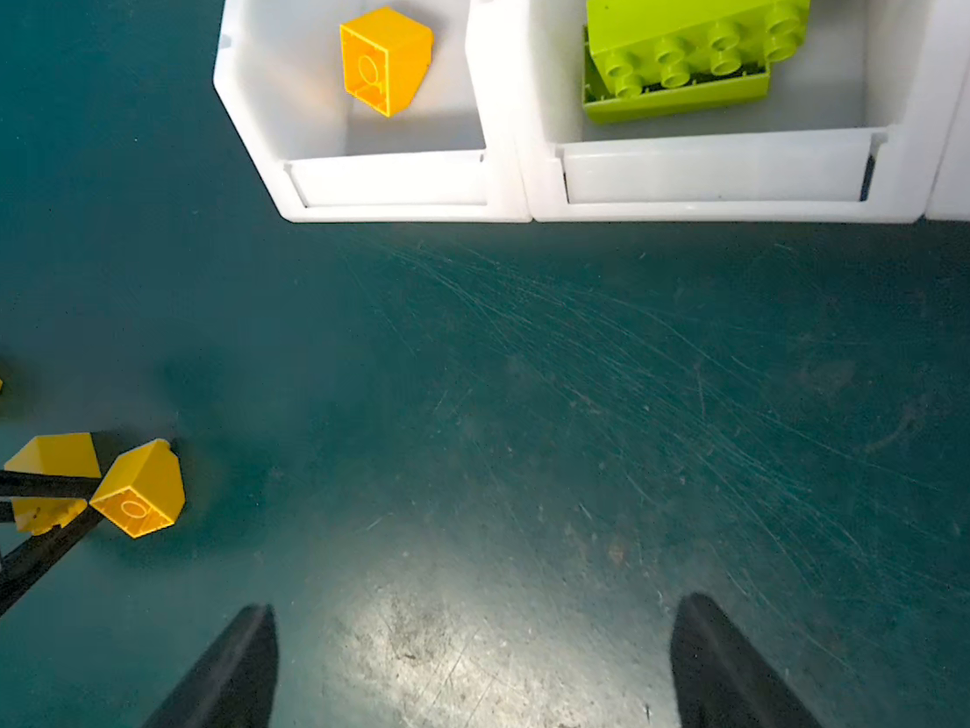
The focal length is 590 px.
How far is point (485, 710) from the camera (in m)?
0.237
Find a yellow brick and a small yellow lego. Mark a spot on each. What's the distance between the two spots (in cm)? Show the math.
Yellow brick: at (59, 453), depth ≈ 32.6 cm
Small yellow lego: at (141, 494), depth ≈ 30.1 cm
Difference in the image plane ≈ 6.0 cm
Depth difference = 32.6 − 30.1 = 2.5 cm
Straight-line distance = √(difference in the image plane² + depth difference²) = √(6.0² + 2.5²) = 6.5 cm
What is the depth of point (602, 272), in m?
0.240
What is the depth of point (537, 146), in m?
0.205
